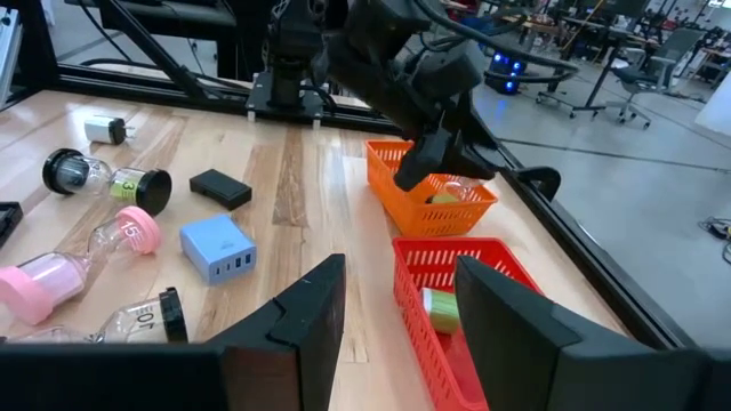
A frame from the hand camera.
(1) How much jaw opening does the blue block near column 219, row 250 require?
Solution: about 53 millimetres
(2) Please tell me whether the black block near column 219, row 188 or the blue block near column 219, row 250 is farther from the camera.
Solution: the black block
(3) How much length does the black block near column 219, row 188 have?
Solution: about 66 millimetres
